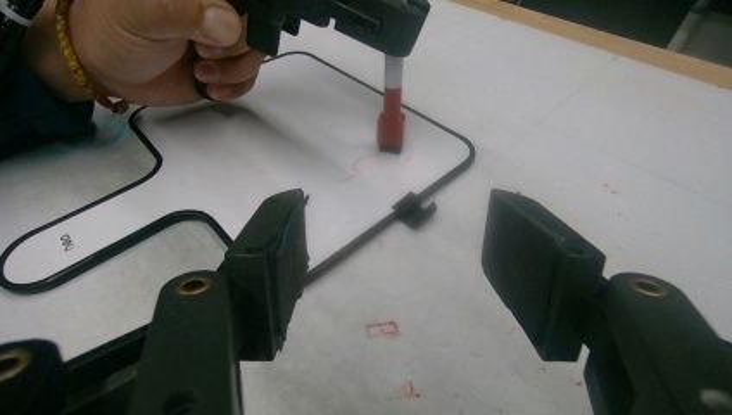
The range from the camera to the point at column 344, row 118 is 269 millimeters.
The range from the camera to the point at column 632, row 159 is 244 millimeters.
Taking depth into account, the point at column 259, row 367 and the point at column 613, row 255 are 180 millimeters apart.
